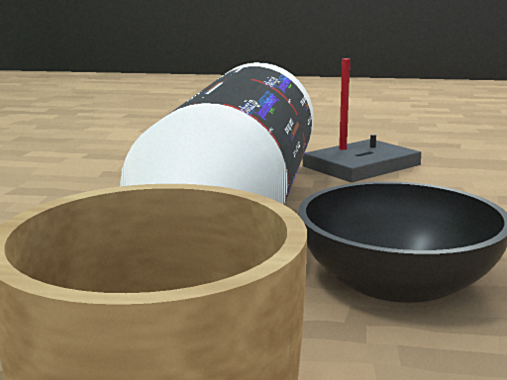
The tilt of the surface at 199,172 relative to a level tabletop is 34 deg.
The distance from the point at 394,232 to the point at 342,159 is 120mm.
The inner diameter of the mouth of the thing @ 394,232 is 78mm.
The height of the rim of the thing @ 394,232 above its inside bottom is 26mm.
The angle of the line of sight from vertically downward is 72 deg.
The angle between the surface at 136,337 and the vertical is 1 deg.
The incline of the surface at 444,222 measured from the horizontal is 59 deg.
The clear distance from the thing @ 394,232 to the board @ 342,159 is 90mm.
